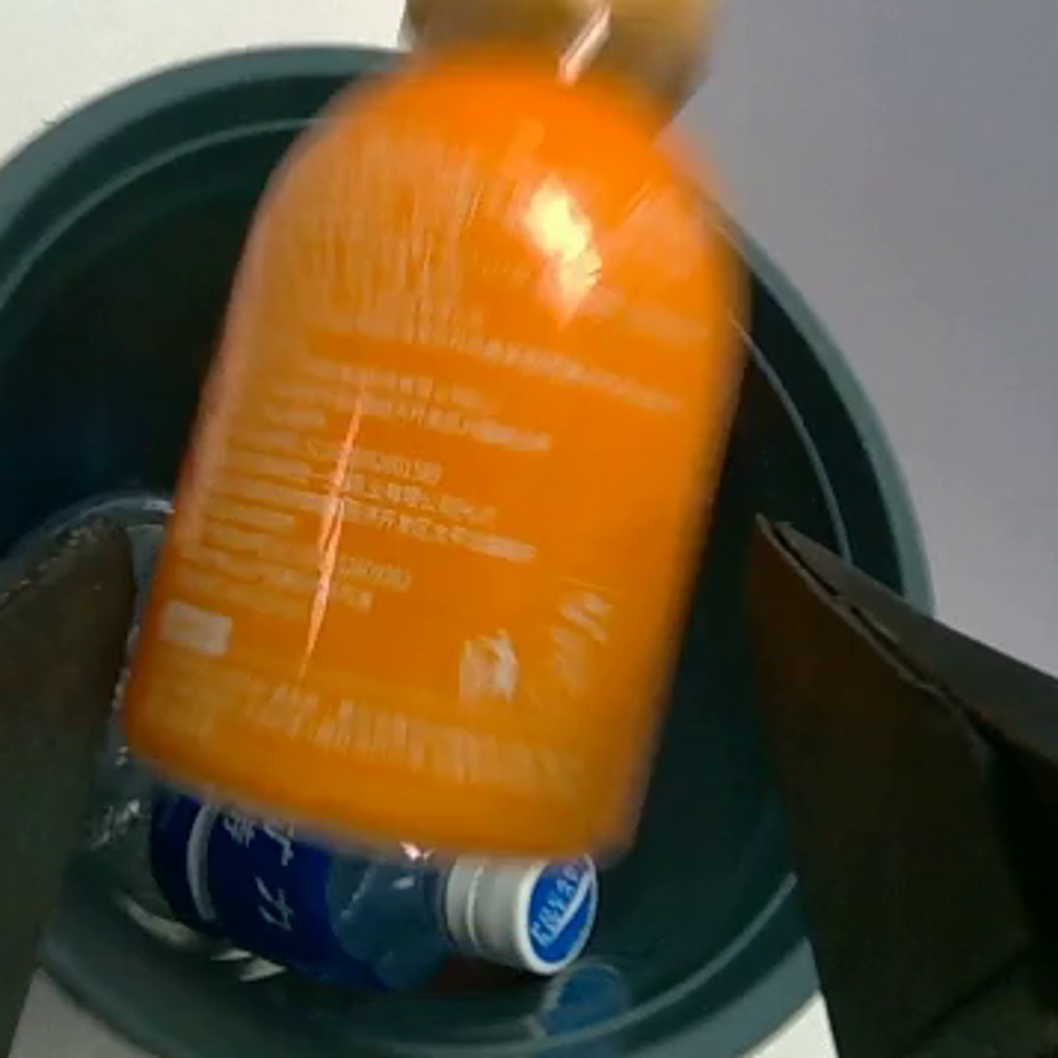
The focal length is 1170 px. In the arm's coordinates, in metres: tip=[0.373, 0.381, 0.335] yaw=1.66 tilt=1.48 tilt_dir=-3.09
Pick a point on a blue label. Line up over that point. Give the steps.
Blue label: at (564, 890)
Where the gripper would land: (434, 549)
Offset right in the picture ≈ 0.074 m
Offset up in the picture ≈ -0.016 m
Picture right, in the arm's axes = (cos(yaw), sin(yaw)) = (cos(1.66), sin(1.66)) = (-0.089, 0.996)
Picture up, in the arm's axes = (-sin(yaw), cos(yaw)) = (-0.996, -0.089)
Move = offset right × picture right + offset up × picture up = 0.074 × (-0.089, 0.996) + (-0.016) × (-0.996, -0.089) = (0.009, 0.075) m
New position = tip + move = (0.373, 0.381) + (0.009, 0.075) = (0.382, 0.456) m
Distance to move = √(0.009² + 0.075²) = 0.076 m
Lined up before the move (within 0.02 m)? 0.076 ≥ 0.02, so no
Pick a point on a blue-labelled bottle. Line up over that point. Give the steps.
Blue-labelled bottle: at (428, 923)
Where the gripper would land: (434, 549)
Offset right in the picture ≈ 0.048 m
Offset up in the picture ≈ -0.022 m
Picture right, in the arm's axes = (cos(yaw), sin(yaw)) = (cos(1.66), sin(1.66)) = (-0.089, 0.996)
Picture up, in the arm's axes = (-sin(yaw), cos(yaw)) = (-0.996, -0.089)
Move = offset right × picture right + offset up × picture up = 0.048 × (-0.089, 0.996) + (-0.022) × (-0.996, -0.089) = (0.018, 0.050) m
New position = tip + move = (0.373, 0.381) + (0.018, 0.050) = (0.391, 0.431) m
Distance to move = √(0.018² + 0.050²) = 0.053 m
Lined up before the move (within 0.02 m)? 0.053 ≥ 0.02, so no
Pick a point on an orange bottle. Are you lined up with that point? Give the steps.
Orange bottle: at (419, 597)
Where the gripper would land: (434, 549)
Offset right in the picture ≈ -0.009 m
Offset up in the picture ≈ -0.016 m
Picture right, in the arm's axes = (cos(yaw), sin(yaw)) = (cos(1.66), sin(1.66)) = (-0.089, 0.996)
Picture up, in the arm's axes = (-sin(yaw), cos(yaw)) = (-0.996, -0.089)
Move = offset right × picture right + offset up × picture up = -0.009 × (-0.089, 0.996) + (-0.016) × (-0.996, -0.089) = (0.017, -0.008) m
New position = tip + move = (0.373, 0.381) + (0.017, -0.008) = (0.390, 0.373) m
Distance to move = √(0.017² + (-0.008)²) = 0.019 m
Lined up (within 0.02 m)? 0.019 < 0.02, so yes
